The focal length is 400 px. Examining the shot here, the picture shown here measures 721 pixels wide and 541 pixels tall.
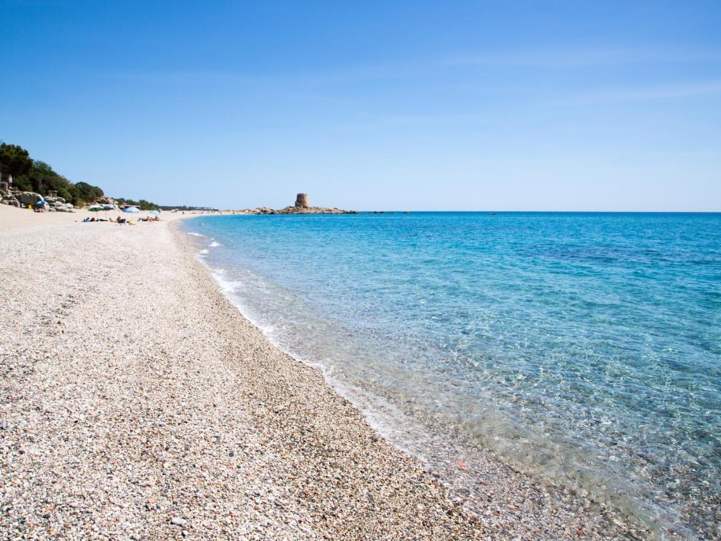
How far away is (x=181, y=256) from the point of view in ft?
78.4

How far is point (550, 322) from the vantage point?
38.3 ft

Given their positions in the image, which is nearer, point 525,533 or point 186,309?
point 525,533

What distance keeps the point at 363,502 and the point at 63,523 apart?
8.80ft

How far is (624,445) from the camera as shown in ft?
19.2

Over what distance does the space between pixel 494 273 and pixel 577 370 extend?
1261 cm

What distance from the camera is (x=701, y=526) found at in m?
4.37

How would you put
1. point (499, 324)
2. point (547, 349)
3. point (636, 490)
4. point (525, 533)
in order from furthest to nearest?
point (499, 324), point (547, 349), point (636, 490), point (525, 533)

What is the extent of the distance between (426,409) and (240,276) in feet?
47.7

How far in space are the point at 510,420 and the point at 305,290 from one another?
10862mm

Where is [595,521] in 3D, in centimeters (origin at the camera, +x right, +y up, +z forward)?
(259, -277, 440)

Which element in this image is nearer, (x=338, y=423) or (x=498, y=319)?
(x=338, y=423)

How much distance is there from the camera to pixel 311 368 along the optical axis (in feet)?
27.2

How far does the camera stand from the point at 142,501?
3747 millimetres

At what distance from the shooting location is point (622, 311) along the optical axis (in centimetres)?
1300

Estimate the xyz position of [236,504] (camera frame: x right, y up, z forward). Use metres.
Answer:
(-1.20, -2.28, 3.91)

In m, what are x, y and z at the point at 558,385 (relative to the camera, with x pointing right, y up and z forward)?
(3.82, -2.21, 7.69)

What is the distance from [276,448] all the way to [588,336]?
890 cm

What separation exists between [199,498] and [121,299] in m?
9.06

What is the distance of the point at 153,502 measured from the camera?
12.3ft

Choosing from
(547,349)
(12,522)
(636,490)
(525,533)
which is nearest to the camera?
(12,522)

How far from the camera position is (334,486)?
4470mm

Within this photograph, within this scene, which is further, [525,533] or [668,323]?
[668,323]
